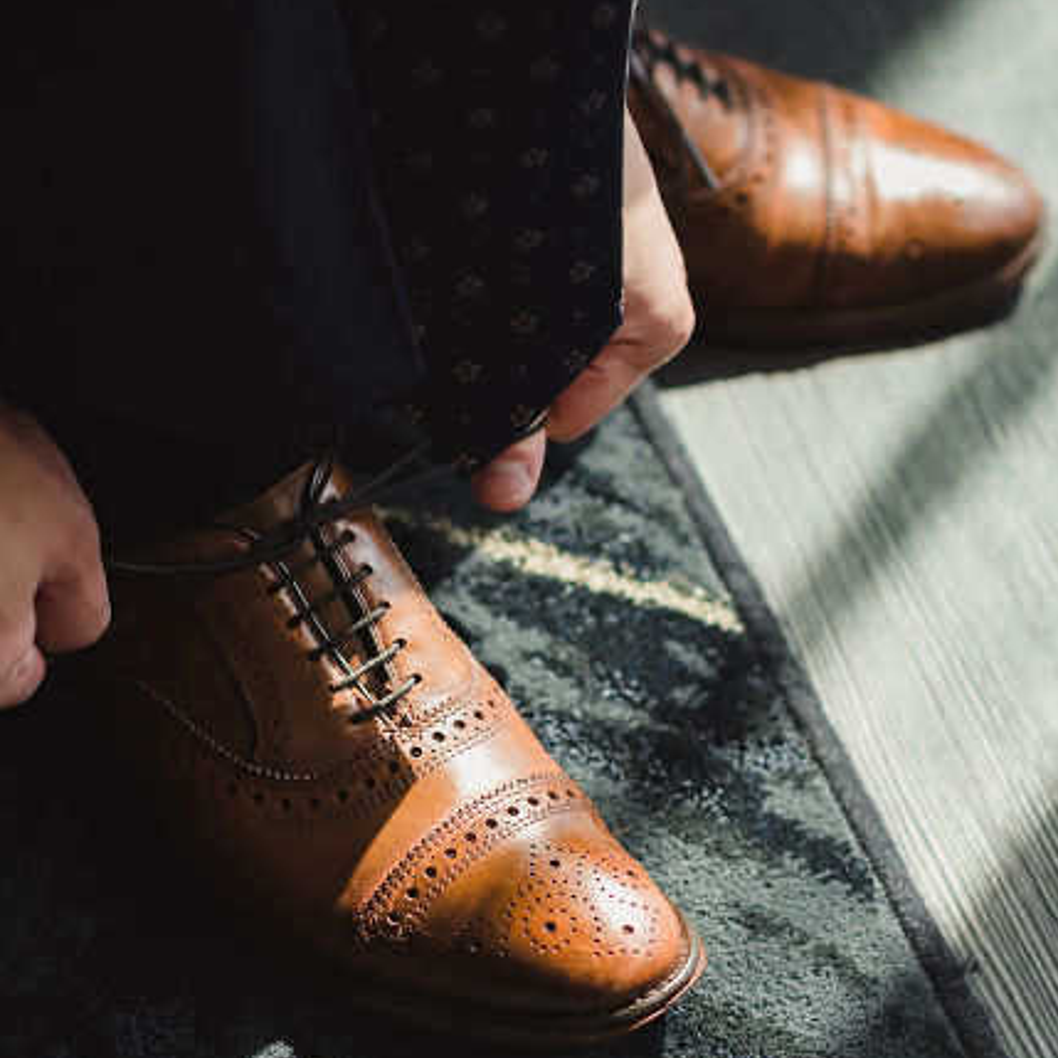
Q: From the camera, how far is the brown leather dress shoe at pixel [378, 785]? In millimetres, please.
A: I'd say 778 millimetres.
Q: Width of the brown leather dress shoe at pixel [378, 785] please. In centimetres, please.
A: Looks like 11.3 centimetres.
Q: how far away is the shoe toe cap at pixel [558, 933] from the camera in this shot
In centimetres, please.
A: It's about 75.2 centimetres away.
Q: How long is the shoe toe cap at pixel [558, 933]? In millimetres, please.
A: It comes to about 91 millimetres.
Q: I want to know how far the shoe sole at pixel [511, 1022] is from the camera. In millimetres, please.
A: About 766 millimetres from the camera.
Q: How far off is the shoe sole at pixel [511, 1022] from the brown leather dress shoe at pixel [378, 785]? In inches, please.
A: Roughly 3.5 inches.
